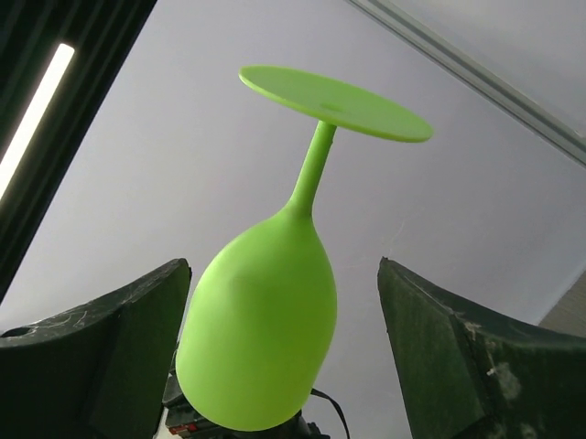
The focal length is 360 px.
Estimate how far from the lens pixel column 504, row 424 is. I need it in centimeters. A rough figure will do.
Around 7 centimeters.
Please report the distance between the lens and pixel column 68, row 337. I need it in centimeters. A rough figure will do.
Close to 7 centimeters.
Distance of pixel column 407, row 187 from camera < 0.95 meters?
Yes
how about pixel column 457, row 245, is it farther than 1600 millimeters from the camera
No
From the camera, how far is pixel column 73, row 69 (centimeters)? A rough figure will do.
That's 200 centimeters.
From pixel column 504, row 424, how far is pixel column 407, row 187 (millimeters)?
I get 663 millimeters.
